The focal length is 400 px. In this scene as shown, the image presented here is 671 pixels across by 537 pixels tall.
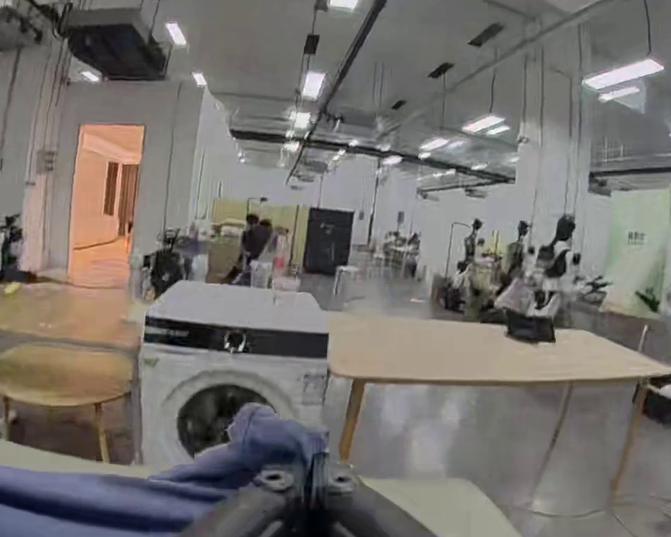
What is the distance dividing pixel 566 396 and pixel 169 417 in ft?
7.333

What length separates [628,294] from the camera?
382.5 cm

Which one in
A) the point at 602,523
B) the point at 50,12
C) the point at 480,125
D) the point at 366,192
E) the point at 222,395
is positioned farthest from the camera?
the point at 366,192

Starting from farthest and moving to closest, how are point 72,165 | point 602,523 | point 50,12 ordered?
point 72,165 → point 50,12 → point 602,523

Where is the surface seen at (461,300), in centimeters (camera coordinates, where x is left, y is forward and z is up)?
(-200.3, 617.2, -49.7)

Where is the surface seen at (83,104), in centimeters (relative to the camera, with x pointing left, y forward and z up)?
(391.1, 517.1, 264.5)

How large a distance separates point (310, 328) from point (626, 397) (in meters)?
3.635

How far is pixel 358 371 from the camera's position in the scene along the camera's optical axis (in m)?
1.197

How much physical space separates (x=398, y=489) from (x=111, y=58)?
5.795 m

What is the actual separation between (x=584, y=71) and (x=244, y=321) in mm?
7326

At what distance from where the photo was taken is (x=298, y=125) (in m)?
8.220

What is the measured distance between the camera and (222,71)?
8.012 meters

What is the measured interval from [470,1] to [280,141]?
4.731 metres

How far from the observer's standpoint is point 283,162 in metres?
8.378

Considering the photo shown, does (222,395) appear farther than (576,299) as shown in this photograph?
No

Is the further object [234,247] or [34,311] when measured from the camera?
[234,247]

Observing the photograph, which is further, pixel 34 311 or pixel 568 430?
pixel 568 430

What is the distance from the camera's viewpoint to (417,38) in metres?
7.347

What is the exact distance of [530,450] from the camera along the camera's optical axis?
7.257ft

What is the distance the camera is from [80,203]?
19.154ft

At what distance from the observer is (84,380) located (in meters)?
1.395

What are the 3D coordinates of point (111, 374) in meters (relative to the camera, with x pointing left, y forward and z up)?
(0.957, 1.508, -0.451)

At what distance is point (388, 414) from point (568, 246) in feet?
8.563
